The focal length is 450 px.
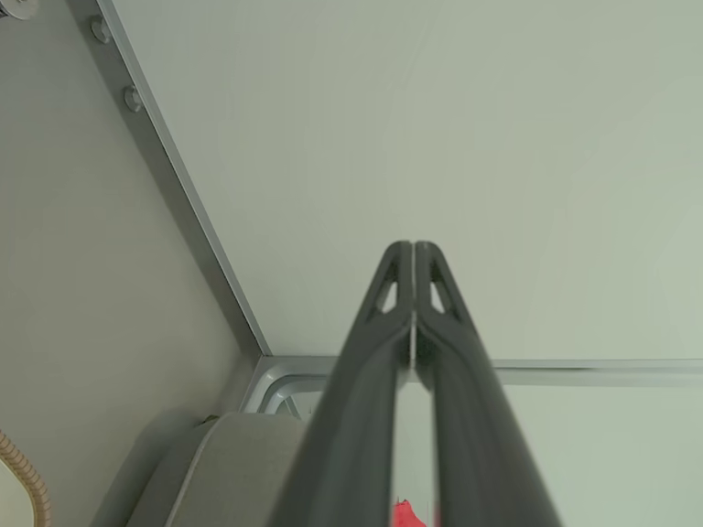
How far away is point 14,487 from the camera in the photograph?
39.0 cm

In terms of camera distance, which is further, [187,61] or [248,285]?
[248,285]

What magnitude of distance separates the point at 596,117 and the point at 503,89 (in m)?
0.12

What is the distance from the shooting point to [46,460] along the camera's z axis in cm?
57.3

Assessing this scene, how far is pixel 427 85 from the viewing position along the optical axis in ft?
1.75

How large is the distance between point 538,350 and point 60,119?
83.8cm

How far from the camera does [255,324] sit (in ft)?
3.02

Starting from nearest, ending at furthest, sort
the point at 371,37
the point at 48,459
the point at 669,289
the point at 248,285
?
the point at 371,37 < the point at 48,459 < the point at 669,289 < the point at 248,285

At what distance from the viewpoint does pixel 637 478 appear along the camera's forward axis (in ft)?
3.33

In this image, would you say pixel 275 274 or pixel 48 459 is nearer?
pixel 48 459

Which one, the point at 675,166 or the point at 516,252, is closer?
the point at 675,166

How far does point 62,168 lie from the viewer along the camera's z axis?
0.59 metres

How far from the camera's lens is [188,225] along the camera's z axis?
2.739 ft

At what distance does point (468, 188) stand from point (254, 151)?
314mm

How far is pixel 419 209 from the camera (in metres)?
0.66

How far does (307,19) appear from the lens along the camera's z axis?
0.51 metres

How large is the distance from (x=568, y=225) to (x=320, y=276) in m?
0.42

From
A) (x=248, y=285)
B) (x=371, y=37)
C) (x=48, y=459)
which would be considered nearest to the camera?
(x=371, y=37)

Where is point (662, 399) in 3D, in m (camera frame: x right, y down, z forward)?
(0.608, 0.269, 0.818)

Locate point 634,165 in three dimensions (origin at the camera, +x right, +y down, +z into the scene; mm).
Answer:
(371, -128, 533)

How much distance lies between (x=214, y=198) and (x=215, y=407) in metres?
0.43

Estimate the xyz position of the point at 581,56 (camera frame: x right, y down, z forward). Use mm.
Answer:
(264, -237, 464)

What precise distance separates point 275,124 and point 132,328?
374 millimetres
